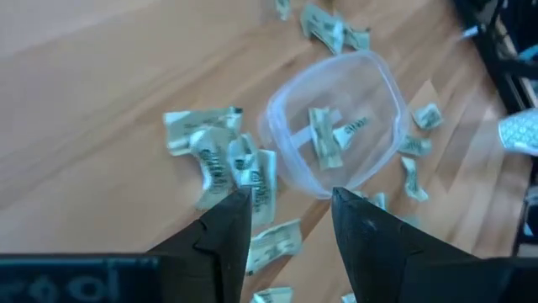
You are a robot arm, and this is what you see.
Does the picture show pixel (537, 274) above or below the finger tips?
Below
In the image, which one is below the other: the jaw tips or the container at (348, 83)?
The jaw tips
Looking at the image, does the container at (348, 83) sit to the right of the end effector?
Yes
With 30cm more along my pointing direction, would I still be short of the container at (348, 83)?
No
